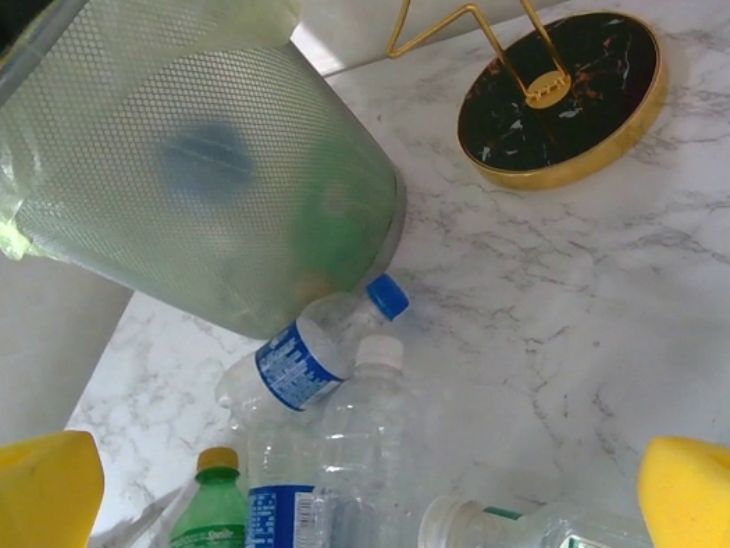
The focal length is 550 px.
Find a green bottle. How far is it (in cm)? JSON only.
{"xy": [207, 533], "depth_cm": 34.7}
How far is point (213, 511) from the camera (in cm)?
36.3
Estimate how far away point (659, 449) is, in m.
0.088
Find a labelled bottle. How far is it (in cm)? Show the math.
Position in the image: (306, 359)
Opposite edges: (231, 418), (398, 286)
Apparent size = √((398 − 231)² + (418 − 286)²) = 213 px
Actual size ≈ 15.9 cm
Depth = focal length × actual size ÷ apparent size = 550 × 15.9 ÷ 213 = 41.1 cm
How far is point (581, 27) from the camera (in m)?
0.419
